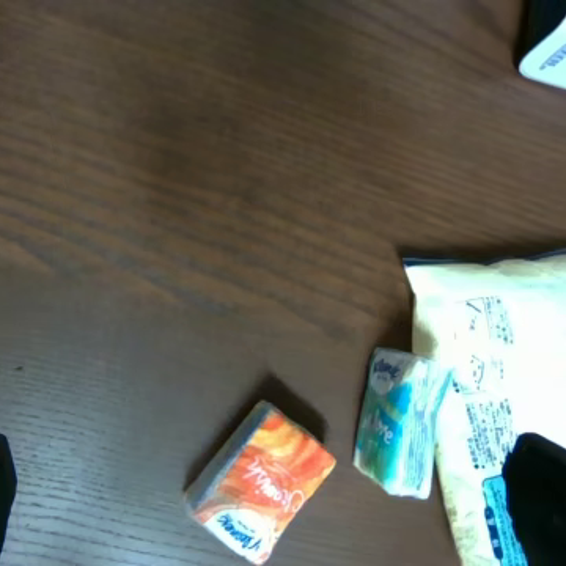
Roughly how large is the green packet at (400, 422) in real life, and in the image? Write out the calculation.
True span ≈ 7.2 cm
Endpoints: (387, 490), (413, 356)
Span in the image = √((413 - 387)² + (490 - 356)²) = 136 px
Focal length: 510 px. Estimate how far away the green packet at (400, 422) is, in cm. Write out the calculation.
Depth = focal length · true span / span in the image = 510 · 7.2 / 136 = 27.0 cm
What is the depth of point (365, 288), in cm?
32.0
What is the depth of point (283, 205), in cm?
31.0
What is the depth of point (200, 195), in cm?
30.0
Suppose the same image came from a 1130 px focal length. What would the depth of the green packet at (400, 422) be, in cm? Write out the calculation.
Depth = focal length · true span / span in the image = 1130 · 7.2 / 136 = 59.8 cm
